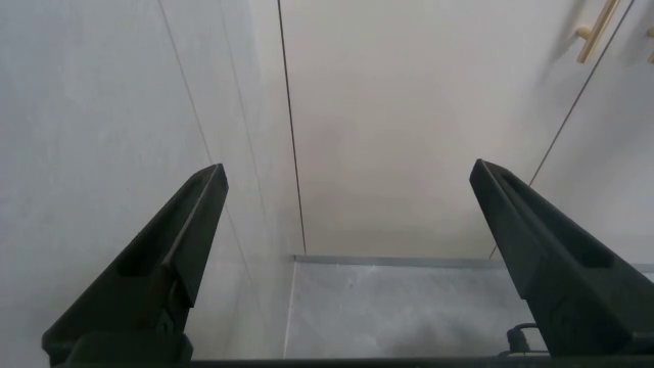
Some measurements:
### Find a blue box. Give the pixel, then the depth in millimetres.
I can't answer that: there isn't a blue box in the photo.

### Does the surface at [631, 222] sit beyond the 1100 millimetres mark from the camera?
No

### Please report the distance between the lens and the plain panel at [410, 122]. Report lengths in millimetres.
539 millimetres

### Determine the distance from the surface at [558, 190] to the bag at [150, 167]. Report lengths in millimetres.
I can't spot any bag.

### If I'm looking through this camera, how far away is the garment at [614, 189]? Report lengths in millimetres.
I can't tell, because I don't see any garment.

